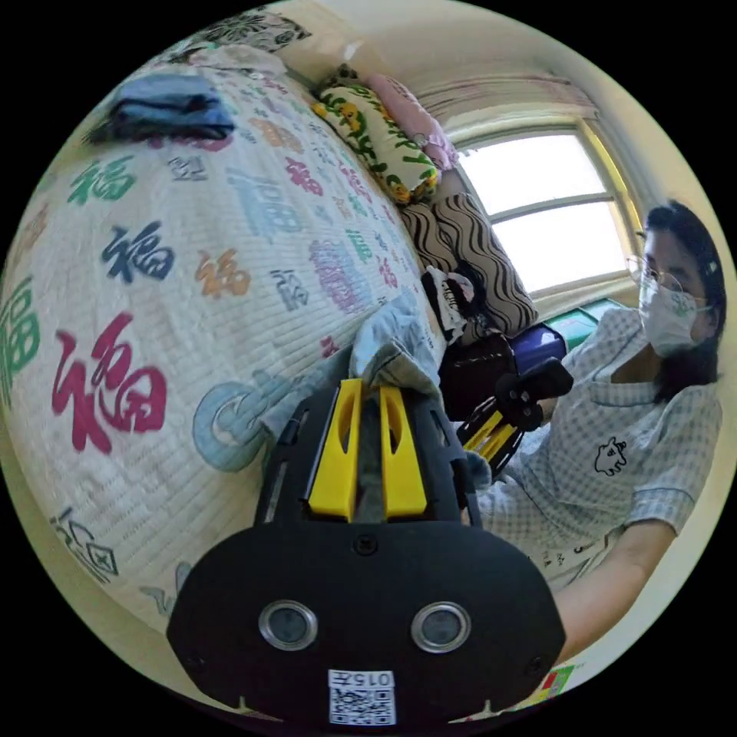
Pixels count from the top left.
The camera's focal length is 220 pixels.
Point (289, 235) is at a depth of twenty-eight centimetres.
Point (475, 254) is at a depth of one hundred ten centimetres.
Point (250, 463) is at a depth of eighteen centimetres.
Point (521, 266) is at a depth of one hundred thirty-seven centimetres.
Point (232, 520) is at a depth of fourteen centimetres.
